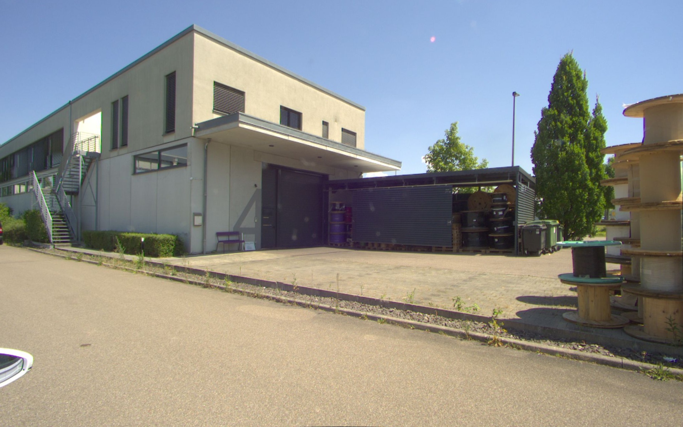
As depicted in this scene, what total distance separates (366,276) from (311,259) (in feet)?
13.9

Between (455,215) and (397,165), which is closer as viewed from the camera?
(455,215)

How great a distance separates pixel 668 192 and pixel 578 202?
1423 centimetres

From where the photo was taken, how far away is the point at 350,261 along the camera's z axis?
488 inches

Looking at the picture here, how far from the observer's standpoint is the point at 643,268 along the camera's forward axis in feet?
16.3

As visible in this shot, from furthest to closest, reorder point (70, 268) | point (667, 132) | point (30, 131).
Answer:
point (30, 131)
point (70, 268)
point (667, 132)

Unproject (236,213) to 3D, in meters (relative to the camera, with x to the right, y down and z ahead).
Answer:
(-4.88, -0.29, 16.12)

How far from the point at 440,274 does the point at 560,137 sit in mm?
12117

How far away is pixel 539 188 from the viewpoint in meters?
17.9

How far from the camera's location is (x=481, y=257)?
46.8ft

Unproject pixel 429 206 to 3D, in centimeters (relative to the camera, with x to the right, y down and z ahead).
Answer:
(417, -61, 1656)

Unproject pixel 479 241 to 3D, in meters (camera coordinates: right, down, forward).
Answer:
(6.24, 0.91, 15.82)

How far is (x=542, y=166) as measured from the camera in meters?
18.4

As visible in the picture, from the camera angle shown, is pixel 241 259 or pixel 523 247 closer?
pixel 241 259

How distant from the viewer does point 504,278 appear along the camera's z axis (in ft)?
29.0

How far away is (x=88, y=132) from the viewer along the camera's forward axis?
2440 cm

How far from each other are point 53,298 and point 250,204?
9.98m

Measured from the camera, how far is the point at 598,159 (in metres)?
16.5

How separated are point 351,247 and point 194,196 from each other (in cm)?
910

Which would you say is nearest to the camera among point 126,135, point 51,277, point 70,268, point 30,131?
point 51,277

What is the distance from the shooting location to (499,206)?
49.5ft

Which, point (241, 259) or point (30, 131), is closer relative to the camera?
point (241, 259)

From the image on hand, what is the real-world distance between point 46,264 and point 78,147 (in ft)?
48.3
